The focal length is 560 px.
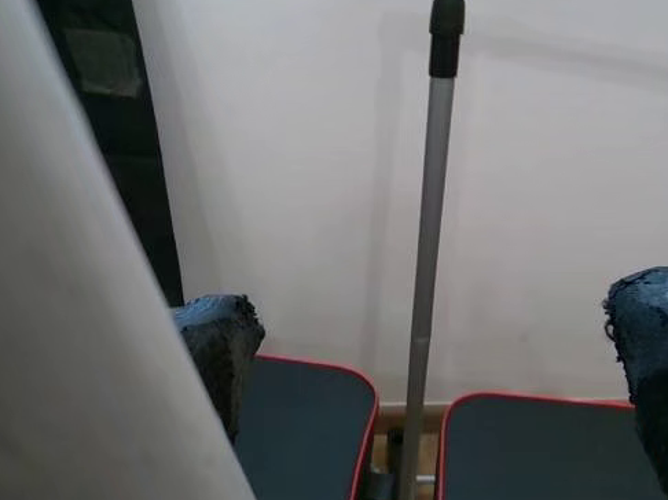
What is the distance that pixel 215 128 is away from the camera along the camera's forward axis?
0.58 m

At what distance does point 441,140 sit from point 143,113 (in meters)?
0.30

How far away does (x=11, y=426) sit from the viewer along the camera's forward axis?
0.160ft

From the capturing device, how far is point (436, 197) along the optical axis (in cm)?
45.9

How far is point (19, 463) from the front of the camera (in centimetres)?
4.9

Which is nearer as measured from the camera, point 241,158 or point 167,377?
point 167,377

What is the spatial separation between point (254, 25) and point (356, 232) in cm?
24.9

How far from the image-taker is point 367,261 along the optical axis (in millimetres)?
680

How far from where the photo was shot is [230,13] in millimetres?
524

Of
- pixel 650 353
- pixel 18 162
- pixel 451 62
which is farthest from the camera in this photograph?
pixel 451 62

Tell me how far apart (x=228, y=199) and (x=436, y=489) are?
386 millimetres

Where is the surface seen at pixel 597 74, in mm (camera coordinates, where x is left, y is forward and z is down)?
(-257, 530, -171)

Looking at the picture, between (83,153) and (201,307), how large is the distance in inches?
1.59

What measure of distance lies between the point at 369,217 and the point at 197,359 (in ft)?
1.89

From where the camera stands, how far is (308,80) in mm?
557

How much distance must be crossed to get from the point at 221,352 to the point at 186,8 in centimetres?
50.8

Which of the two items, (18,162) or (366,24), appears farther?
(366,24)

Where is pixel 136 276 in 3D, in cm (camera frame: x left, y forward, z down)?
(2.1, 6.1, 0.3)

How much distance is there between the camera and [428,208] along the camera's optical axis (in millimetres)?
464

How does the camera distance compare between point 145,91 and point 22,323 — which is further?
point 145,91

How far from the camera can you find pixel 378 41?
53.1cm

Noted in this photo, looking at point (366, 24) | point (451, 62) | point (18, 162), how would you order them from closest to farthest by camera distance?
point (18, 162) → point (451, 62) → point (366, 24)

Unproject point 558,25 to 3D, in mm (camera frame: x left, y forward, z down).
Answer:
(-206, 501, -206)
